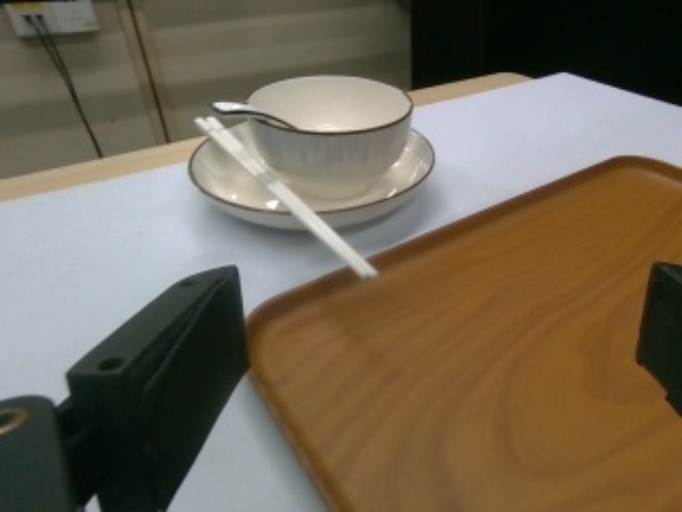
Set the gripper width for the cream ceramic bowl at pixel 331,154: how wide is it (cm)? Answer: 9.8cm
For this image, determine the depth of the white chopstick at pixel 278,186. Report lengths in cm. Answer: 29.6cm
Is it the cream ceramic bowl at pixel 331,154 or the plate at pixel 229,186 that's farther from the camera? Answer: The plate
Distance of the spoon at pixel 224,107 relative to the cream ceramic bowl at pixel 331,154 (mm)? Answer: 66mm
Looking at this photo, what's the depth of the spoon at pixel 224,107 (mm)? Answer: 266mm
